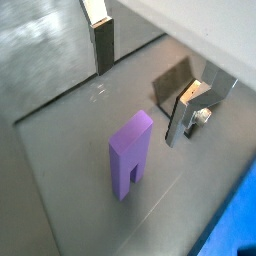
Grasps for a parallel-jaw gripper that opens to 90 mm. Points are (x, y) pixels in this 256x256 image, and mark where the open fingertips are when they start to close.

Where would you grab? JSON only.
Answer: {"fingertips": [[112, 131], [148, 175]]}

